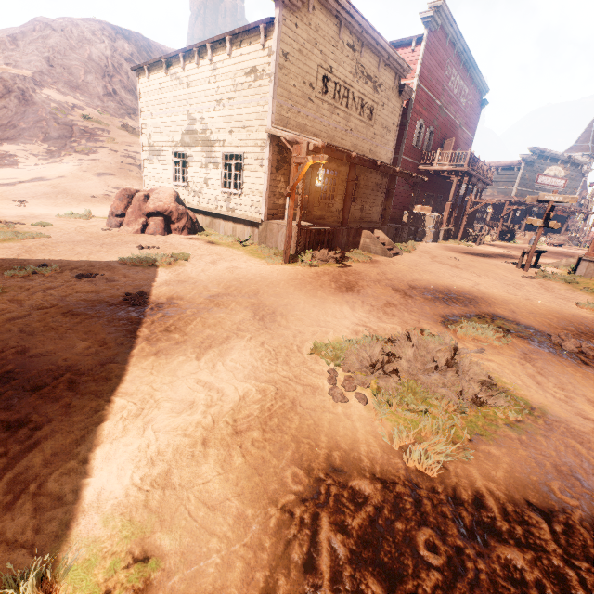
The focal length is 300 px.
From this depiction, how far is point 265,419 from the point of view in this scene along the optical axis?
2.88 m

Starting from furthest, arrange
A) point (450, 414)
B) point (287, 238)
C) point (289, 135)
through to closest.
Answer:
point (289, 135) → point (287, 238) → point (450, 414)

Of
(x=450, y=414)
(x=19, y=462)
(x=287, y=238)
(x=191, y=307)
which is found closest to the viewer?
(x=19, y=462)

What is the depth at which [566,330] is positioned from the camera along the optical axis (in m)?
6.45

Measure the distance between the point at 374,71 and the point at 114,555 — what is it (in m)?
17.7

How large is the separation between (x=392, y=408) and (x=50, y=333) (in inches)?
175

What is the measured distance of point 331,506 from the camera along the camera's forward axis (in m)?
2.15

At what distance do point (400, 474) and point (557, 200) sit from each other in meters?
14.6

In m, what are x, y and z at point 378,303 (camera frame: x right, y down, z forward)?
(1.84, 0.16, 6.74)

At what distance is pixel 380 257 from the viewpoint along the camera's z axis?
12.4 metres

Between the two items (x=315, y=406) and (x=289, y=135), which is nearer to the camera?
(x=315, y=406)

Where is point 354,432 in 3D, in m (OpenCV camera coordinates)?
(0.55, 1.30, 2.86)

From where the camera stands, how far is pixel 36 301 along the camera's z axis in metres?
4.84

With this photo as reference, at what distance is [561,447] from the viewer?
9.58ft

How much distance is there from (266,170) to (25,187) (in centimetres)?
1771

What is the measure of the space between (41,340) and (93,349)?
2.38ft

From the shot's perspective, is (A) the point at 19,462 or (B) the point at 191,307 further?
(B) the point at 191,307

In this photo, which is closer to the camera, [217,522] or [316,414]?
[217,522]

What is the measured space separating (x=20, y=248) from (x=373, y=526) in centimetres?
998

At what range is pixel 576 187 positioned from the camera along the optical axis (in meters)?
33.3

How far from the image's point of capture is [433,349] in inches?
160

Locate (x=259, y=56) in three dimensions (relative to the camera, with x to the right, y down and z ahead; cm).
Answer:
(-127, -815, 1005)

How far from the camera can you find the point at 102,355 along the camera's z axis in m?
3.62
